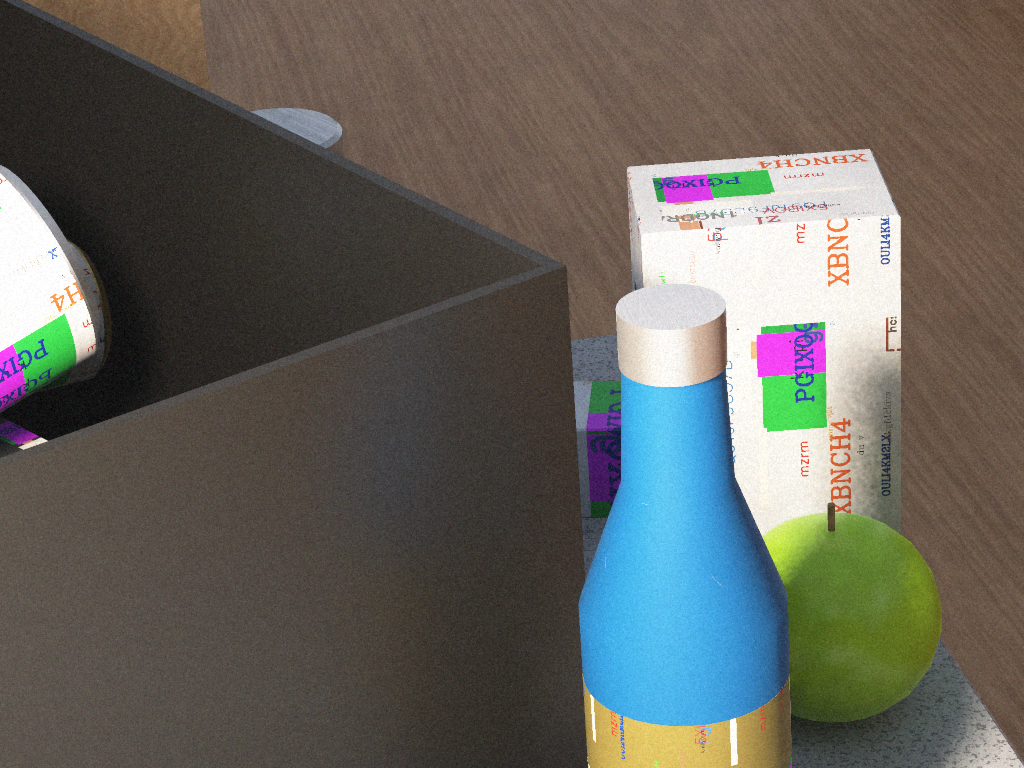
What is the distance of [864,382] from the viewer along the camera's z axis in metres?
0.982

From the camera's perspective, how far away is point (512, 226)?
3.029 m

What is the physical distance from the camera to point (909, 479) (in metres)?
2.455

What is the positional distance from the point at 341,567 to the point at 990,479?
172.2cm

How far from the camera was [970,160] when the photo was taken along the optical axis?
3.116 metres

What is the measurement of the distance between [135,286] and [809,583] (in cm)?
28.7

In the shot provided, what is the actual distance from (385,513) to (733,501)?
102mm

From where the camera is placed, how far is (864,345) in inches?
38.42

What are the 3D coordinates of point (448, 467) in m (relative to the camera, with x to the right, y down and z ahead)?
(-0.019, 0.024, 0.802)

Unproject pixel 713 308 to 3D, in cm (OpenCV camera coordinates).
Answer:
(5.5, -2.0, 74.6)

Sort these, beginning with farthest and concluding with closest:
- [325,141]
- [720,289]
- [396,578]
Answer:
1. [325,141]
2. [720,289]
3. [396,578]

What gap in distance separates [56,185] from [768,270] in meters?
0.295

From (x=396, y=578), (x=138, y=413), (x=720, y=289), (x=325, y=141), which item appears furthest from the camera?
(x=325, y=141)

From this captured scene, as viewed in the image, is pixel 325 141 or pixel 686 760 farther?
pixel 325 141

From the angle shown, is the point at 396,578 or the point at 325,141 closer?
the point at 396,578

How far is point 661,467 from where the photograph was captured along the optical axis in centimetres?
75.4

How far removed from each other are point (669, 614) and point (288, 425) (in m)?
0.118

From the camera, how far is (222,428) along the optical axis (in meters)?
0.749

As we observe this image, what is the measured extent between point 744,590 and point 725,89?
2.646m

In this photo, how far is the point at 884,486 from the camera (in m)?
1.001

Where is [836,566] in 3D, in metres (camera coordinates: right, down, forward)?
(0.111, 0.062, 0.942)

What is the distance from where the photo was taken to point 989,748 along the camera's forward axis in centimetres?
95.5

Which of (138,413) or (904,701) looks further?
(904,701)
